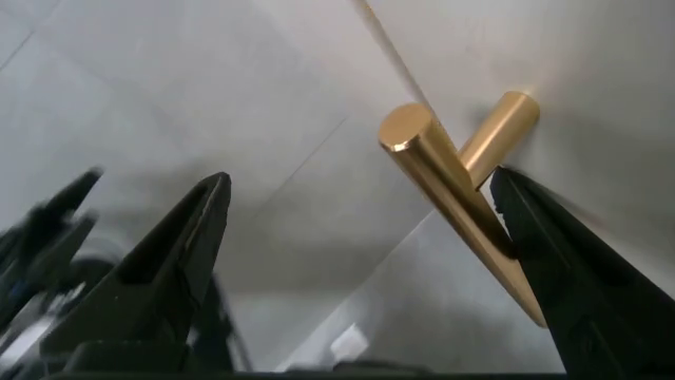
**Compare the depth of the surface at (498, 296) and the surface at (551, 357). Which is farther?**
The surface at (498, 296)

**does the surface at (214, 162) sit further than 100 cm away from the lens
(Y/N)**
N

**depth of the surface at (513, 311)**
67.1 cm

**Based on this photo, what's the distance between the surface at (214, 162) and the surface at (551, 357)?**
69.1 cm

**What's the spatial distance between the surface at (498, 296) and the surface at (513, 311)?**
4.0 cm

